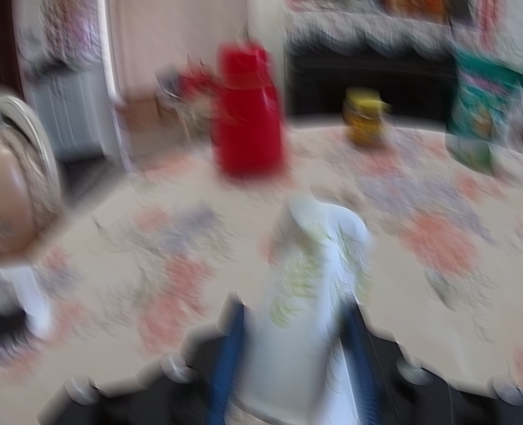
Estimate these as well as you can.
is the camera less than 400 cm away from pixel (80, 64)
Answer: yes
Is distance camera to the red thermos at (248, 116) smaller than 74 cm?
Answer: yes
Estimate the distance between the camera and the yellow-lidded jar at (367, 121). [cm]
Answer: around 66.5 cm
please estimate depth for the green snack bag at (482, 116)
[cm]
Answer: around 54.3 cm
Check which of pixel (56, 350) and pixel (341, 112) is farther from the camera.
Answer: pixel (341, 112)
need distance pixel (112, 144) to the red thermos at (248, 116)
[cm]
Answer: around 306.6 cm
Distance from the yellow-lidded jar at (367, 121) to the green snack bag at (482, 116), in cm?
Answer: around 25.9 cm
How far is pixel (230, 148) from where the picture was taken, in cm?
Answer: around 59.1 cm
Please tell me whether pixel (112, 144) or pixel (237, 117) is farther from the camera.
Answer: pixel (112, 144)
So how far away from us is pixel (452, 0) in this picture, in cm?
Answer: around 181.5 cm
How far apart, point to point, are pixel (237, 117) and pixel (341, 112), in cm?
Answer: around 188.0 cm
